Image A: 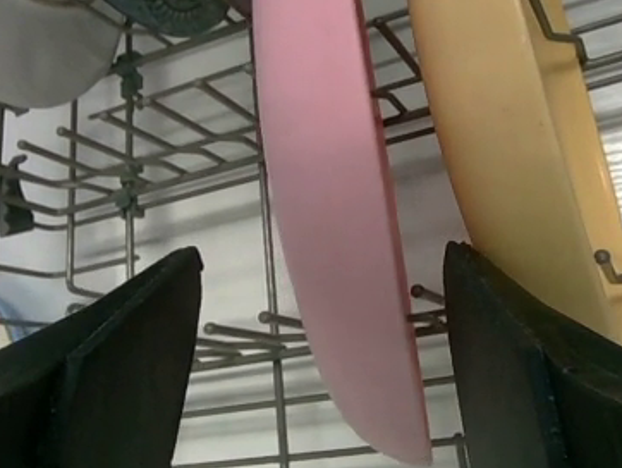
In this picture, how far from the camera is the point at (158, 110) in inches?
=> ~16.1 inches.
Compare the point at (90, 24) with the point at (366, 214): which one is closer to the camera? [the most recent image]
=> The point at (366, 214).
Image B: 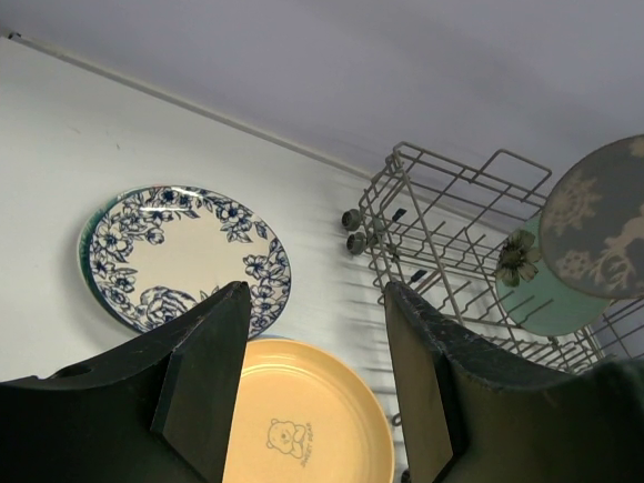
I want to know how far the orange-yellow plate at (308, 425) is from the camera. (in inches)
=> ~16.2 inches.
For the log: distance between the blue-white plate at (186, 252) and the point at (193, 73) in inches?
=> ~13.6 inches.
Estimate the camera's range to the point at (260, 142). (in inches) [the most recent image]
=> ~28.1 inches.
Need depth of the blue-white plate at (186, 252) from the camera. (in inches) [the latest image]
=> ~18.8 inches.
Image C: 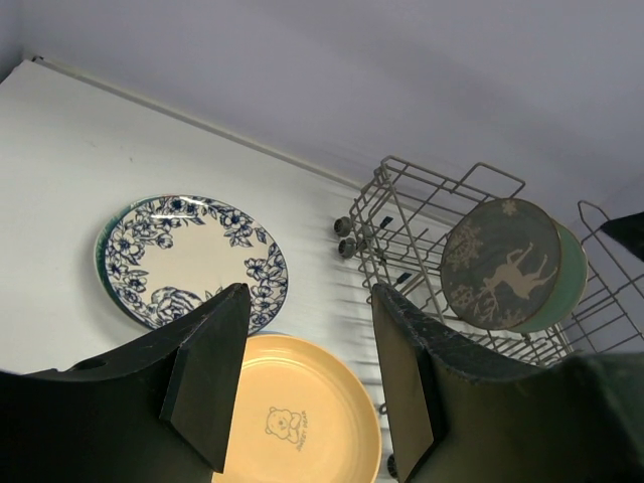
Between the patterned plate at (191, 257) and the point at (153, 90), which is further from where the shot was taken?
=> The point at (153, 90).
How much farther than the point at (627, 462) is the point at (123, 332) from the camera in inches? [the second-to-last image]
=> ~14.9 inches.
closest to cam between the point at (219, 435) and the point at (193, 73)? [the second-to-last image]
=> The point at (219, 435).
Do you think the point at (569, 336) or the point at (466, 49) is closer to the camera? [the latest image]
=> The point at (466, 49).
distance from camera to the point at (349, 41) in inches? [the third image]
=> ~24.8 inches.
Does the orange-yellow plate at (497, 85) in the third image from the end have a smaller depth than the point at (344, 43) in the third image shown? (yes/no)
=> Yes.
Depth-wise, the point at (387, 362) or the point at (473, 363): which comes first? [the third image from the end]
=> The point at (473, 363).
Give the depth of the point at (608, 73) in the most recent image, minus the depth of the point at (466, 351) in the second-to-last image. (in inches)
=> 24.2 inches.
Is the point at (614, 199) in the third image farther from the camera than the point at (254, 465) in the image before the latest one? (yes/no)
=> Yes.
